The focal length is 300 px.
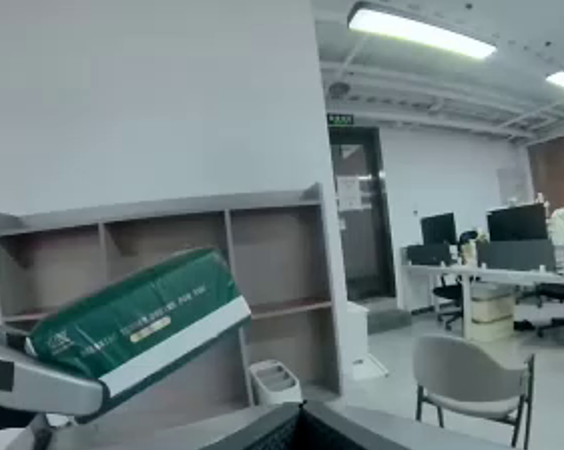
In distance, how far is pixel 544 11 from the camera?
170.7 cm

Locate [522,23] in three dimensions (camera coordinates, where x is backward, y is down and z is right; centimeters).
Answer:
(-192.6, -182.3, 203.6)

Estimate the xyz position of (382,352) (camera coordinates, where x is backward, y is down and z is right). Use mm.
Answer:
(-2706, 1248, 973)

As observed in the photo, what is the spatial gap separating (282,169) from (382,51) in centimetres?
240.6

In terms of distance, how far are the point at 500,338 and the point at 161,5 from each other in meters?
3.556

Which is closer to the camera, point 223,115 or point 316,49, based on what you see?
point 223,115

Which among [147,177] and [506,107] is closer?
[147,177]

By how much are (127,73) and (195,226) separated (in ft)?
1.693

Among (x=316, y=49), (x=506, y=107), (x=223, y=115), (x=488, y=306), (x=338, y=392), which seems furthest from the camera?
(x=506, y=107)

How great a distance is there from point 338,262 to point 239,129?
51.3cm

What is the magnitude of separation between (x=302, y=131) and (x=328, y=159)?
4.85 inches

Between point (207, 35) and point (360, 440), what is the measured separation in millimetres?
1108

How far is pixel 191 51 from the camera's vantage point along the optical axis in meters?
0.890

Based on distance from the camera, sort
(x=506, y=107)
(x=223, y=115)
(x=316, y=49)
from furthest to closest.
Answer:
1. (x=506, y=107)
2. (x=316, y=49)
3. (x=223, y=115)

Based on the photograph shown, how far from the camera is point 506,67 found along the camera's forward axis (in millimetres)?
2634

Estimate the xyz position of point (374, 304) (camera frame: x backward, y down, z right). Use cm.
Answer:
(-367.0, 101.3, 117.6)

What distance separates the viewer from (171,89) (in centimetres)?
86.8

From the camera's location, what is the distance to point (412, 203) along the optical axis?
152.05 inches

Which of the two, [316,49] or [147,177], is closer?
[147,177]

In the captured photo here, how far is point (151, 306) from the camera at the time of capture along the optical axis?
0.713ft

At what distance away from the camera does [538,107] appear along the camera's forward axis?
10.898ft

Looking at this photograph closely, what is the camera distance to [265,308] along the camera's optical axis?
816 millimetres

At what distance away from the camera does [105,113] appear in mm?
818
